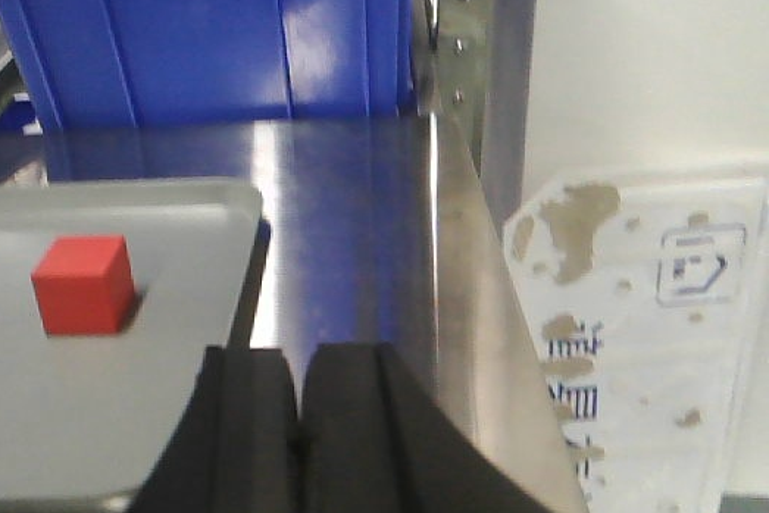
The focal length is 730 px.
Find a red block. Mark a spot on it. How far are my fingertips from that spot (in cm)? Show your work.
Where the fingertips would meet: at (299, 377), depth ≈ 12.0 cm
Red block: at (86, 285), depth ≈ 33.9 cm
Forward = object depth − fingertip depth = 33.9 − 12.0 = 21.9 cm
Right of the fingertips ≈ -9.9 cm
Down from the fingertips ≈ 1.2 cm
Total distance = √(forward² + right² + down²) = √(21.9² + (-9.9)² + 1.2²) = 24.1 cm
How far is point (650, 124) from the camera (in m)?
0.81
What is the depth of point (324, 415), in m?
0.10
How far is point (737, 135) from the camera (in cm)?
81.6
